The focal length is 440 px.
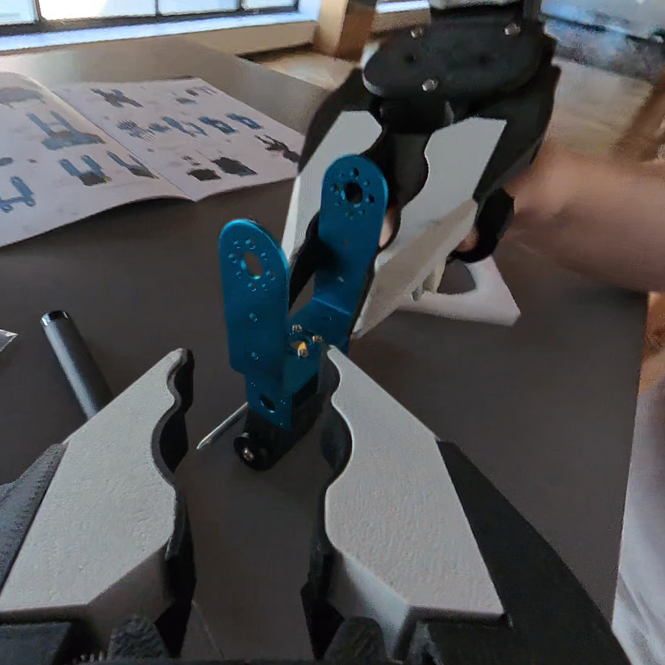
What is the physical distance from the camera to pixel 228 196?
39.8 cm

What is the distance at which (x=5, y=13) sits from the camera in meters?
3.044

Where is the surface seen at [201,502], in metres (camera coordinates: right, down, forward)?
(-0.059, 0.076, 0.179)

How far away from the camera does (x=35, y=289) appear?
0.250 meters

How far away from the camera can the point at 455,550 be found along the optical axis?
0.071 m

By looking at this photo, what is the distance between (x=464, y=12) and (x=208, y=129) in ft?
1.140

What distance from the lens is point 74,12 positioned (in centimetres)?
348.5

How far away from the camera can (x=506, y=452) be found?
253mm

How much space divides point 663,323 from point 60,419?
2615 millimetres

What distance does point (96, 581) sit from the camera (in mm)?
56

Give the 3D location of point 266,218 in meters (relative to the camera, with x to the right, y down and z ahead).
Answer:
(-0.061, -0.094, 0.386)

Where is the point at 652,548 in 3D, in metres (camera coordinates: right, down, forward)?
(0.146, 0.104, 0.223)

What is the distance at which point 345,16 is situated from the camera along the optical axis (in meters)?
5.596

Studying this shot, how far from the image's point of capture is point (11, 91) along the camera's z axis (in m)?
0.421
